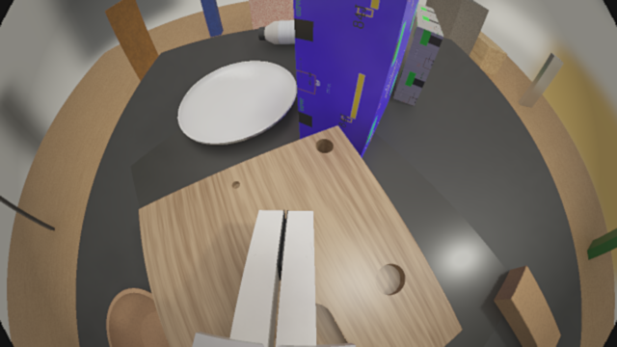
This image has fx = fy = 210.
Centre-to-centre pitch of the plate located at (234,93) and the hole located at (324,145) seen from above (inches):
7 inches
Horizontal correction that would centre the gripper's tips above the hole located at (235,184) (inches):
2 inches
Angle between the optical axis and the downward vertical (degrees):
29 deg
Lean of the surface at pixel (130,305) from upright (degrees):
29 deg
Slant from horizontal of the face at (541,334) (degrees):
0 deg
